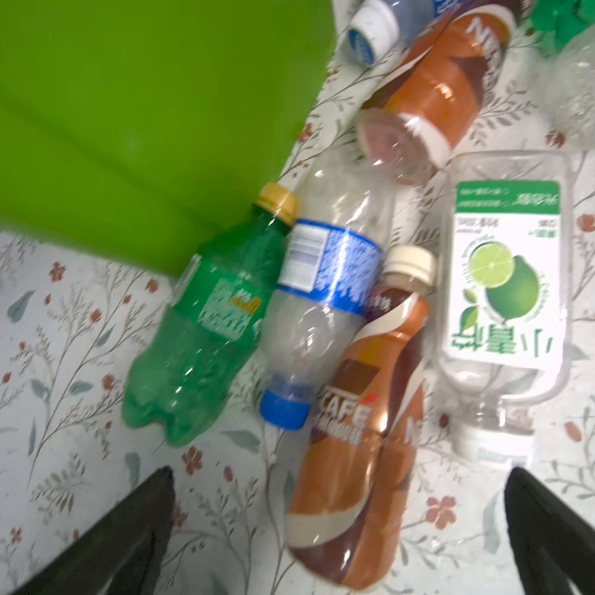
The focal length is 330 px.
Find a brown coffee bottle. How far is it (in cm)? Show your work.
Pixel: (356, 447)
Edges: (318, 404), (419, 425)
Apparent size = sqrt((419 - 318)^2 + (425 - 404)^2) = 103 px
Real size: about 5.3 cm
Depth = focal length * real size / apparent size = 330 * 5.3 / 103 = 17.0 cm
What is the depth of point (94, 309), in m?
0.278
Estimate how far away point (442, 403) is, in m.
0.209
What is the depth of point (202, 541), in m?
0.225
